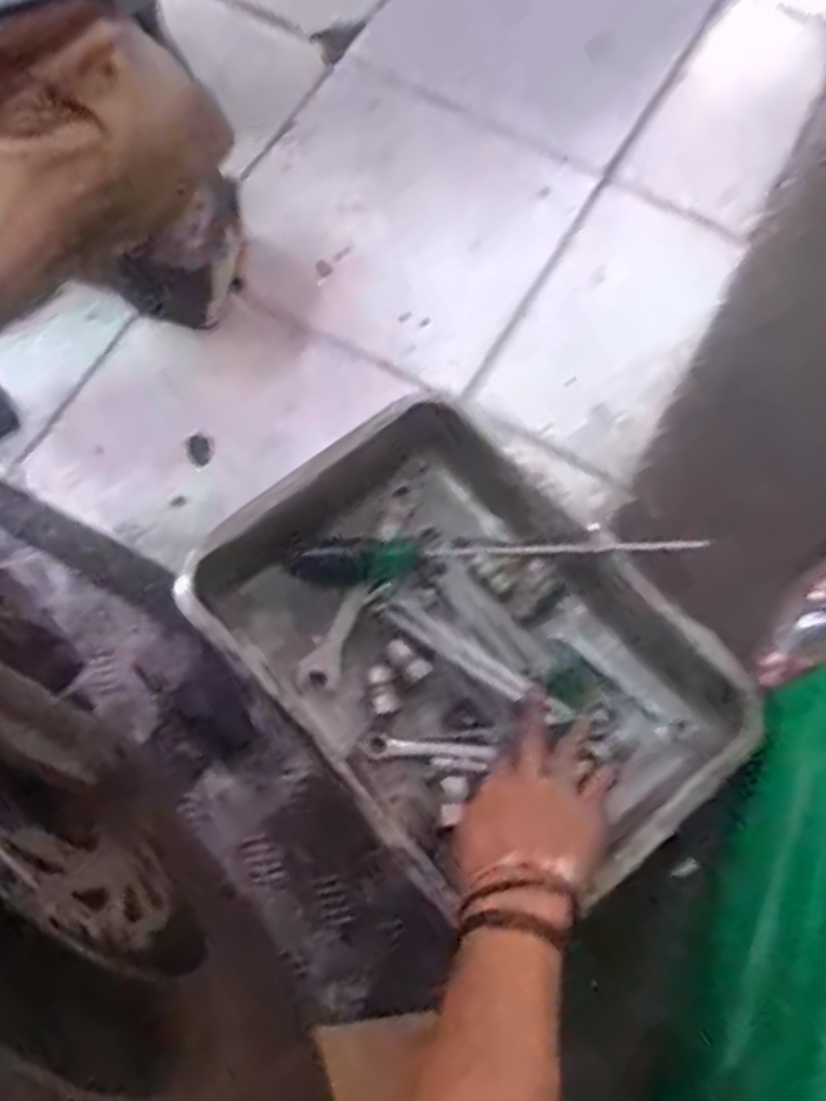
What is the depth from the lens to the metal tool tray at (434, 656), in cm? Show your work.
Opposite edges: (304, 462), (648, 859)
Actual size across the view ~ 40.5 cm
Size in the image = sqrt((648 - 304)**2 + (859 - 462)**2) = 525 px
Focal length ~ 930 px
Distance from the camera = focal length * actual size / size in the image = 930 * 40.5 / 525 = 71.7 cm
